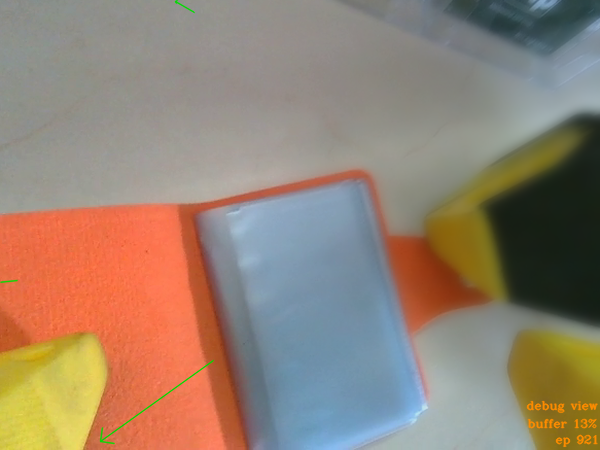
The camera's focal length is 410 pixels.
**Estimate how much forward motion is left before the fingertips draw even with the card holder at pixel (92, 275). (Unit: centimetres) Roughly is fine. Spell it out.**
four centimetres

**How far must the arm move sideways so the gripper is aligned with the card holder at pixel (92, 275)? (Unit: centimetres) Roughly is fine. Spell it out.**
seven centimetres left

